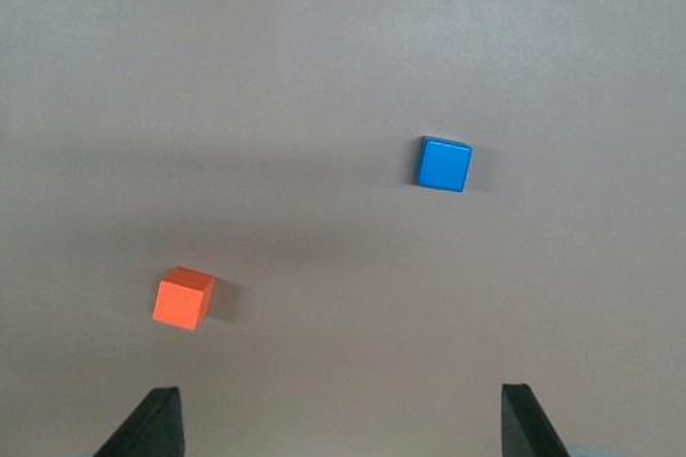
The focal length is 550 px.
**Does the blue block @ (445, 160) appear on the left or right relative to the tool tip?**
right

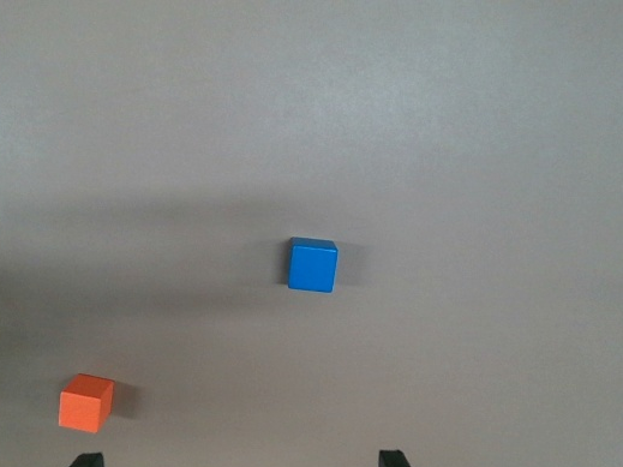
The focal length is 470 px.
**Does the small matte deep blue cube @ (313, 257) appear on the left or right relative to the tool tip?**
right

